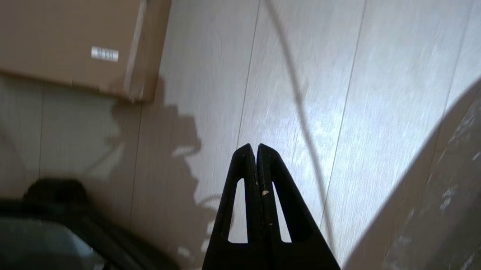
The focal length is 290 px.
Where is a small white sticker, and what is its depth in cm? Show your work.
Pixel: (106, 54)
Endpoints: (91, 51), (118, 56)
Span in pixels = sqrt((118 - 91)^2 + (56 - 51)^2) = 27 px
Physical span: about 4.1 cm
Depth = focal length * physical span / span in pixels = 290 * 4.1 / 27 = 44.0 cm
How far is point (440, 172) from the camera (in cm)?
60.2
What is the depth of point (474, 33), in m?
0.554
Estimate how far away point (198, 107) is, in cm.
58.6
